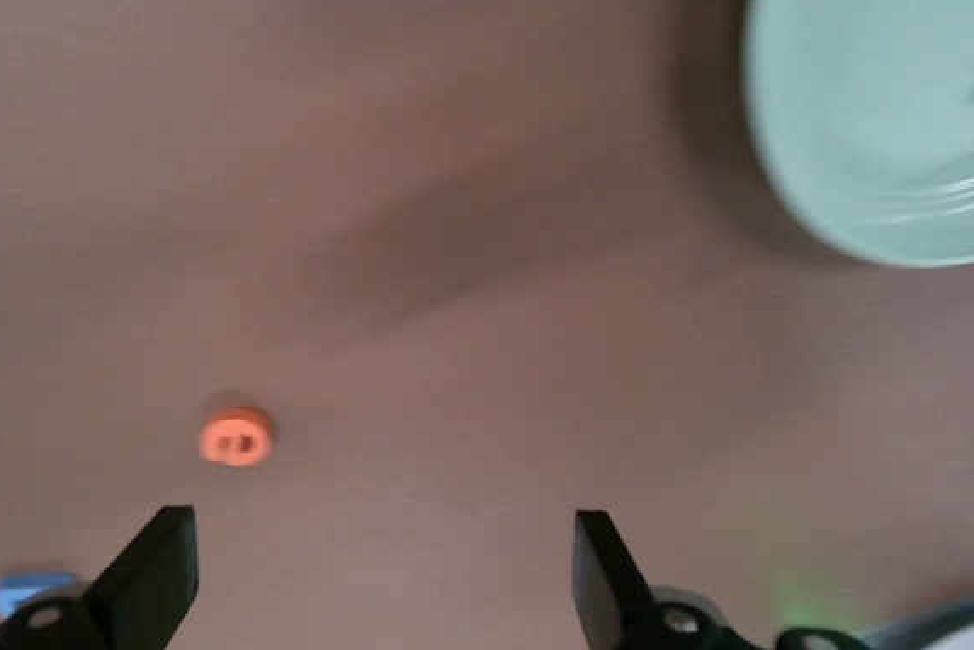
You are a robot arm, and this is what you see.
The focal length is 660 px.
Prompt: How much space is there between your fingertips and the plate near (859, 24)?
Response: Close to 0.220 m.

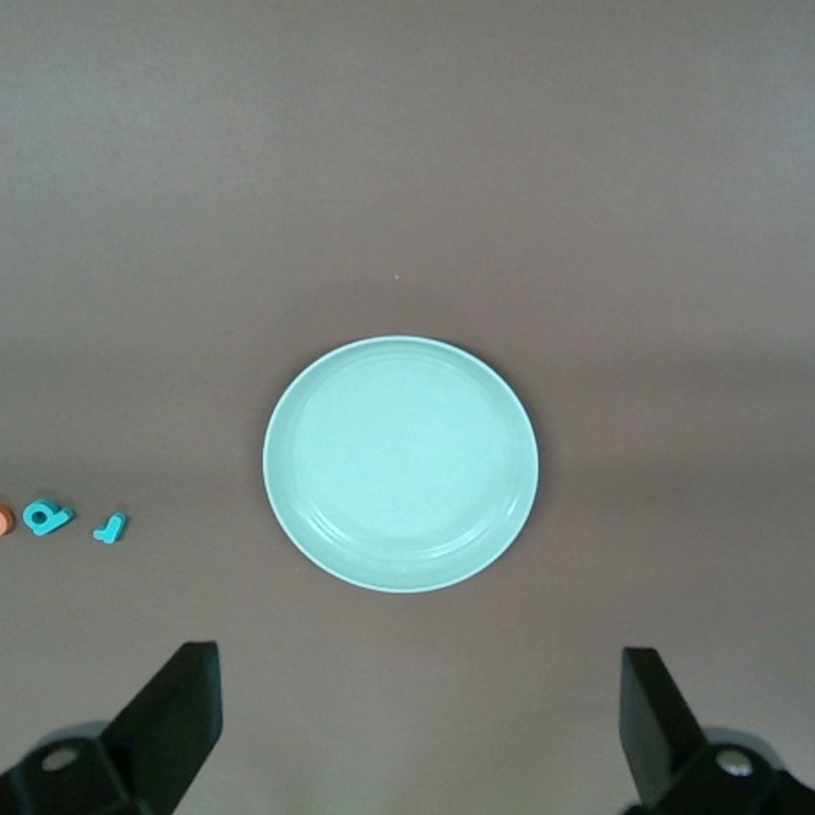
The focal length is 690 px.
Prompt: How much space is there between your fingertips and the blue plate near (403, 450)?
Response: Close to 0.350 m.

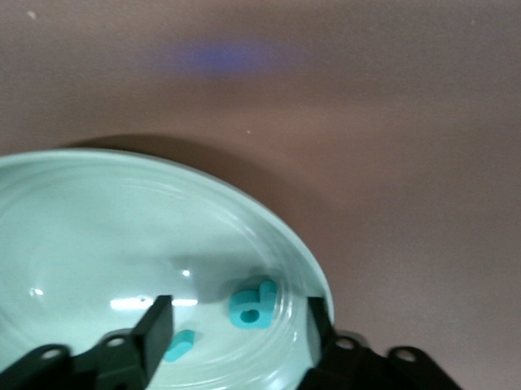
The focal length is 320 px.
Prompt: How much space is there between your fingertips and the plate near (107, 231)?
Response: Close to 0.077 m.

